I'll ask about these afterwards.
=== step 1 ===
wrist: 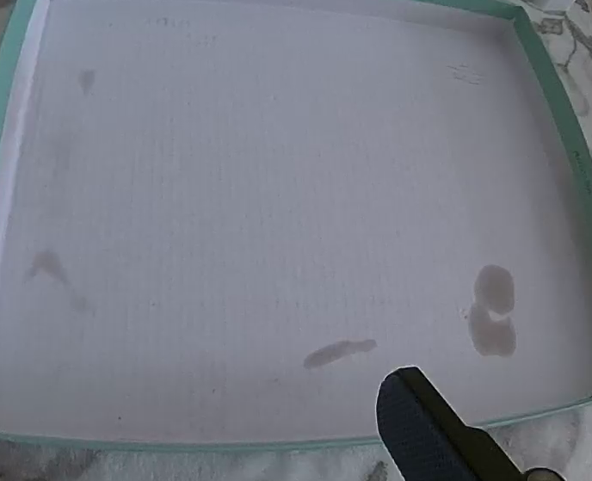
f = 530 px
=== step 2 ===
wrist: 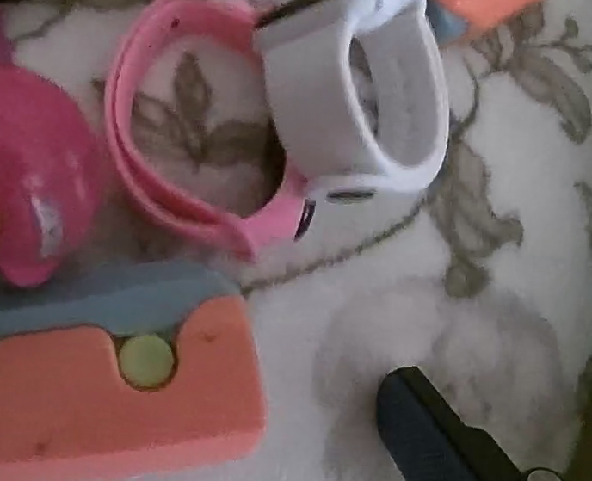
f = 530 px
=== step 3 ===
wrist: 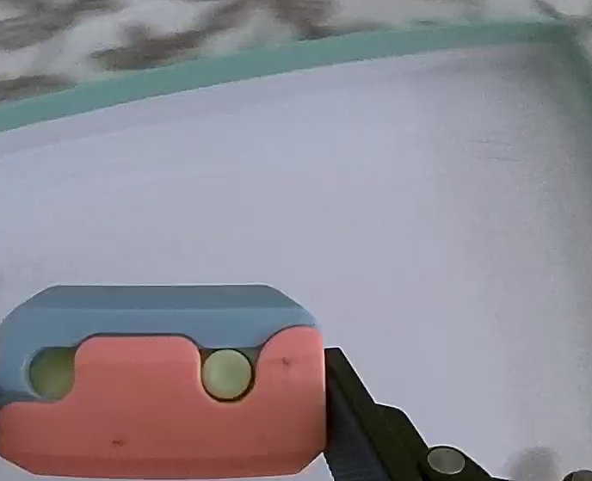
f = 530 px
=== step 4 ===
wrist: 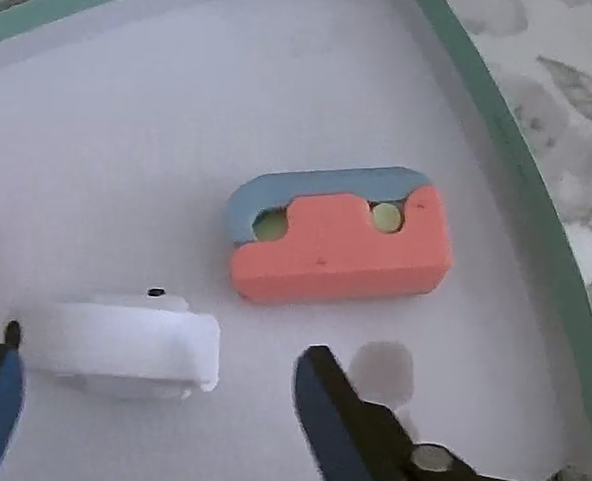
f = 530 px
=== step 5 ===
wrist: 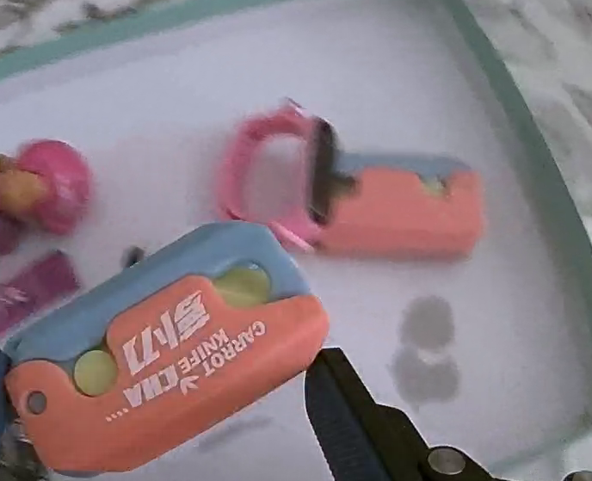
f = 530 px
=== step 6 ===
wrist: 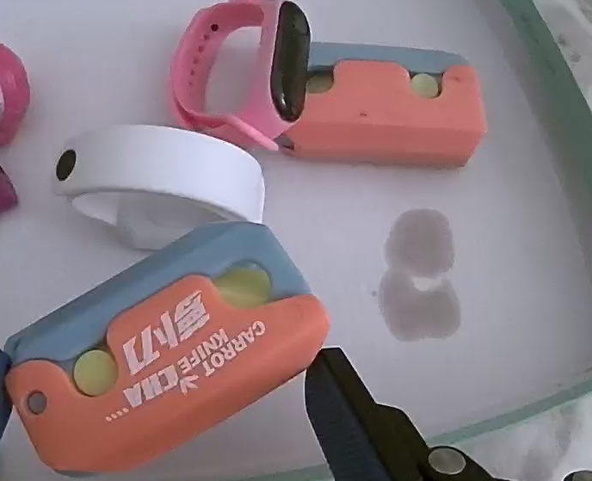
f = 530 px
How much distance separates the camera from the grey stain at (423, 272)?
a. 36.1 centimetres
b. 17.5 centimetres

b

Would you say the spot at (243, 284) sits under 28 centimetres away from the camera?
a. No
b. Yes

b

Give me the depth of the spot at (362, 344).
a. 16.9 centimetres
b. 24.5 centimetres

a

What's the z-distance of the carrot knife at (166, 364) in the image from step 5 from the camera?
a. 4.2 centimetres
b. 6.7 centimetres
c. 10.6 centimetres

c

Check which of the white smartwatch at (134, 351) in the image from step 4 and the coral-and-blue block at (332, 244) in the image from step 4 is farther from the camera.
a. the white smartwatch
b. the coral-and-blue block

b

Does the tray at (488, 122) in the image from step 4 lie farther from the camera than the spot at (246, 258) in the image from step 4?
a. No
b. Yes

b

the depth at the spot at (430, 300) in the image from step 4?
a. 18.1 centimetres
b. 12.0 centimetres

a

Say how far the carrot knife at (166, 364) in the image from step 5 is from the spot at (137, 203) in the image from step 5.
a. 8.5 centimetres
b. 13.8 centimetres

b

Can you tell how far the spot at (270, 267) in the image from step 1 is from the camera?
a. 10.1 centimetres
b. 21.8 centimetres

b

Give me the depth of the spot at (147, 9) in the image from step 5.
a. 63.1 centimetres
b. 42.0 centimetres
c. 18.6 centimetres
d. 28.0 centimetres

d

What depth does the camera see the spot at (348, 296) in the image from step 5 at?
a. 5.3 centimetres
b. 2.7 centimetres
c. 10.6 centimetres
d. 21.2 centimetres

d

